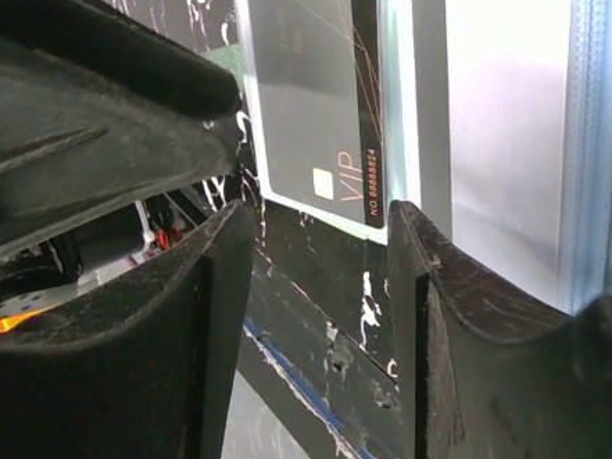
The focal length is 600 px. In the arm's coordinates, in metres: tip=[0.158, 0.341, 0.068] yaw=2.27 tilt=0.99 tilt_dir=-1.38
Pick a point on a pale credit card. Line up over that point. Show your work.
Pale credit card: pixel (494, 115)
Spot straight below the gripper: (434, 165)
Offset right in the picture ≈ 0.019 m
Offset up in the picture ≈ 0.022 m
Picture right, in the arm's axes = (cos(yaw), sin(yaw)) = (cos(2.27), sin(2.27)) = (-0.644, 0.765)
Picture up, in the arm's axes = (-sin(yaw), cos(yaw)) = (-0.765, -0.644)
Move = offset right * picture right + offset up * picture up = 0.019 * (-0.644, 0.765) + 0.022 * (-0.765, -0.644) = (-0.029, 0.000) m
New position = tip + move = (0.158, 0.341) + (-0.029, 0.000) = (0.129, 0.341) m
Length of the move = sqrt((-0.029)^2 + 0.000^2) = 0.029 m
Lined up before the move (within 0.02 m)? 0.029 >= 0.02, so no
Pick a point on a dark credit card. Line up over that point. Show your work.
Dark credit card: pixel (314, 81)
Spot straight below the gripper: (434, 165)
Offset right in the picture ≈ -0.051 m
Offset up in the picture ≈ 0.013 m
Picture right, in the arm's axes = (cos(yaw), sin(yaw)) = (cos(2.27), sin(2.27)) = (-0.644, 0.765)
Picture up, in the arm's axes = (-sin(yaw), cos(yaw)) = (-0.765, -0.644)
Move = offset right * picture right + offset up * picture up = -0.051 * (-0.644, 0.765) + 0.013 * (-0.765, -0.644) = (0.023, -0.047) m
New position = tip + move = (0.158, 0.341) + (0.023, -0.047) = (0.181, 0.294) m
Length of the move = sqrt(0.023^2 + (-0.047)^2) = 0.052 m
Lined up before the move (within 0.02 m)? 0.052 >= 0.02, so no
